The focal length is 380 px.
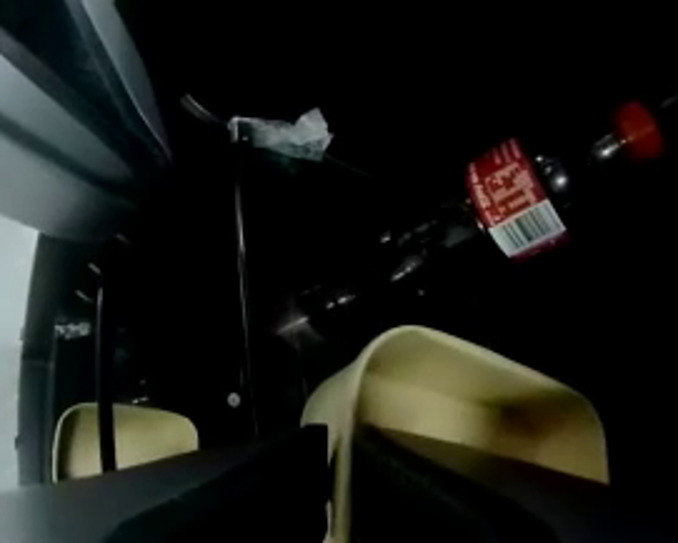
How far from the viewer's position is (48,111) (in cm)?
5.9

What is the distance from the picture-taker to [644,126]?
0.416 feet

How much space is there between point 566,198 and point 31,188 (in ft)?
0.592

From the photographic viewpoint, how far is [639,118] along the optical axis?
128mm

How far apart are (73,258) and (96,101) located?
0.840 feet

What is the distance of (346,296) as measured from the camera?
0.232 metres

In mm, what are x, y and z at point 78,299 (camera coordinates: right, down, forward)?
(-258, 29, 334)

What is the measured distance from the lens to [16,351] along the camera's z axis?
0.490 meters

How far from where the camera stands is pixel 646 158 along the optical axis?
0.132 m

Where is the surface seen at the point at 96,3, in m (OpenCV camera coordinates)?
(-0.071, -0.078, 0.085)

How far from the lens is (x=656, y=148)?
0.127 metres

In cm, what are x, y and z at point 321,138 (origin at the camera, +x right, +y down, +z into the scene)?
(-1.0, -7.2, 19.7)

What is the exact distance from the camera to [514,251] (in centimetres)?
16.2

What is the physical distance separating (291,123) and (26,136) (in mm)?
147

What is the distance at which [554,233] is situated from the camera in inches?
5.97
